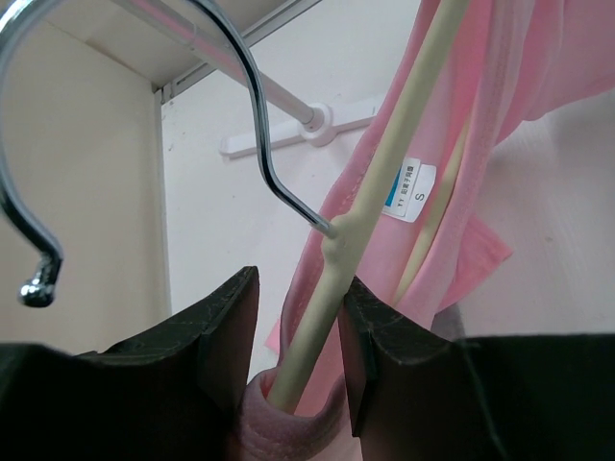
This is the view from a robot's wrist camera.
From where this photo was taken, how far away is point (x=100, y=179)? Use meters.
Point (x=100, y=179) sits about 0.657 m away.

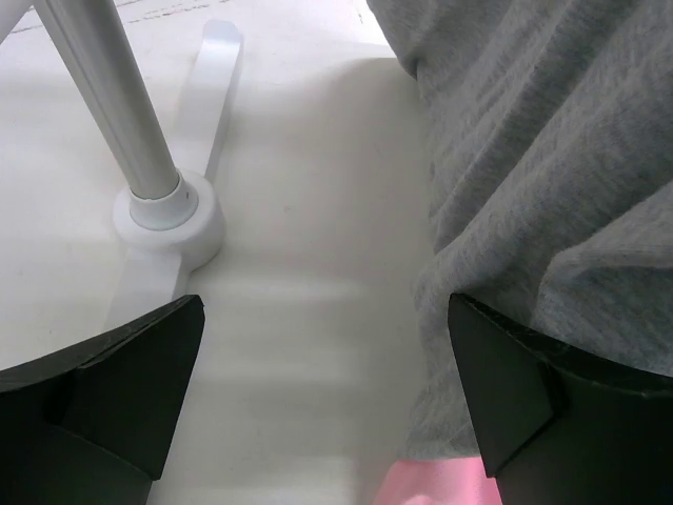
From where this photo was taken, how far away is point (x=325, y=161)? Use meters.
Point (x=325, y=161) sits about 0.285 m away.

